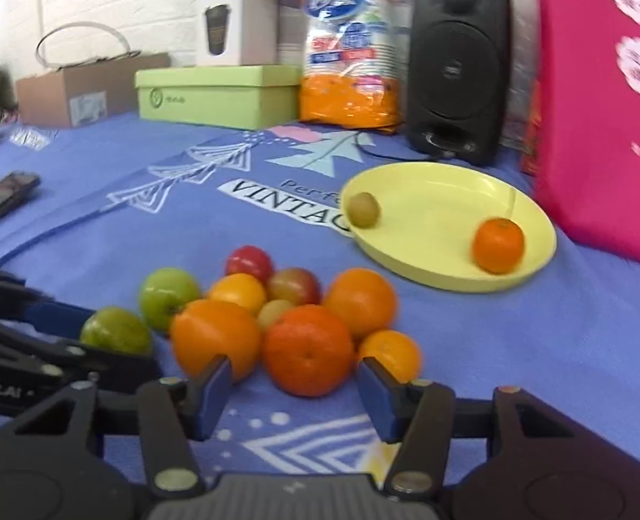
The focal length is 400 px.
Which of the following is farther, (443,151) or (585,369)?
(443,151)

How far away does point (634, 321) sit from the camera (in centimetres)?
22.8

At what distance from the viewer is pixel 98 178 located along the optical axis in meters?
0.411

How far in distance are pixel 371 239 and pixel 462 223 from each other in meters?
0.091

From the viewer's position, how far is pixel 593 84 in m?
0.287

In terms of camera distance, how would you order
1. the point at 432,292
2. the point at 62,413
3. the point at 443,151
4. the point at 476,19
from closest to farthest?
1. the point at 62,413
2. the point at 432,292
3. the point at 476,19
4. the point at 443,151

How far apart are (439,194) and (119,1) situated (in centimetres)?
91.1

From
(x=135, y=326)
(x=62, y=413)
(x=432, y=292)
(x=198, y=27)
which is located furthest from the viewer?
(x=198, y=27)

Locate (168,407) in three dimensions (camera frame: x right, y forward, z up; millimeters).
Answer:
(-33, 79, -32)

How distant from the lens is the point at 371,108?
524 mm

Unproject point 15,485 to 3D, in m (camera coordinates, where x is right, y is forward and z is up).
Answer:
(-0.046, 0.041, -0.035)

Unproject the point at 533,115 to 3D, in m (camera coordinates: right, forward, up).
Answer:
(0.253, 0.402, 0.168)

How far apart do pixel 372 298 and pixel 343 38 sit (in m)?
0.454

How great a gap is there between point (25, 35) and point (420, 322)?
5.275 feet

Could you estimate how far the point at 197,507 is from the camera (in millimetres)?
47

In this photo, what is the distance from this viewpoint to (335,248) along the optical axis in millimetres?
306

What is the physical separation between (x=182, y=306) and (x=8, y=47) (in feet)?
5.624

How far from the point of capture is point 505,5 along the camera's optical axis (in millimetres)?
353

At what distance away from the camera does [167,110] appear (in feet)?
2.002

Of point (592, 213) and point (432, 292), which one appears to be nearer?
point (432, 292)

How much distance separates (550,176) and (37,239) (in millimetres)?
448

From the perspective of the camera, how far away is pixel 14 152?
0.551m

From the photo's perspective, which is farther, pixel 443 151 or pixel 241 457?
pixel 443 151
